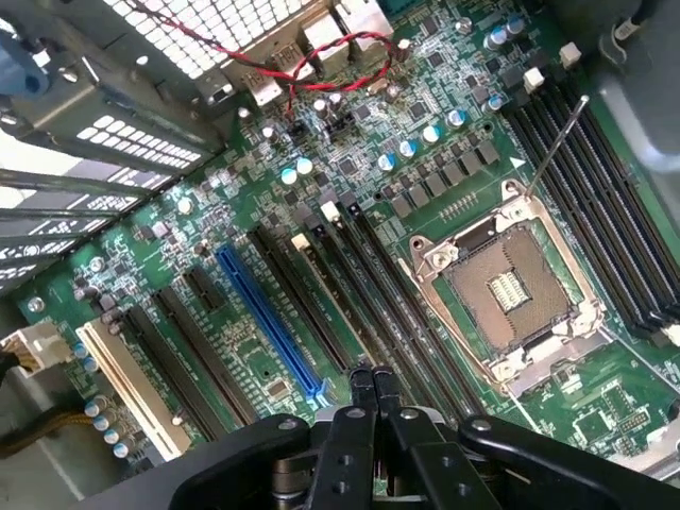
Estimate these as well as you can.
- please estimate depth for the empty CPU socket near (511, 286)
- 22.2 cm
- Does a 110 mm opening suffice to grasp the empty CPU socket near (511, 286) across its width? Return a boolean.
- true
